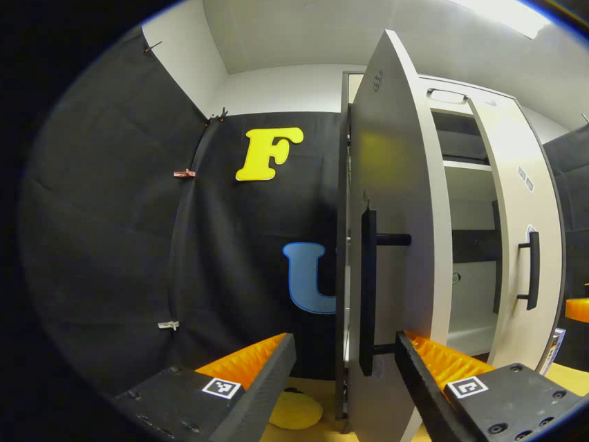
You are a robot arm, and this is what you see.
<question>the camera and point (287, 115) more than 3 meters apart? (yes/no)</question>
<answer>No.</answer>
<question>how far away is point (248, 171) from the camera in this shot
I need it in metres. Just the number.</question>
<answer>0.966</answer>
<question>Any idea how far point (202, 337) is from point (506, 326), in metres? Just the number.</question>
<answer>1.018</answer>
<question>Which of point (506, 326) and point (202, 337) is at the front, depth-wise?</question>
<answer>point (506, 326)</answer>
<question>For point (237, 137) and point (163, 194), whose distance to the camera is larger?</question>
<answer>point (237, 137)</answer>
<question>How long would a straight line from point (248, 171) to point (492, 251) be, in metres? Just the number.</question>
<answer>1.035</answer>
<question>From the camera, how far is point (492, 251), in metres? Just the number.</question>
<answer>0.501</answer>
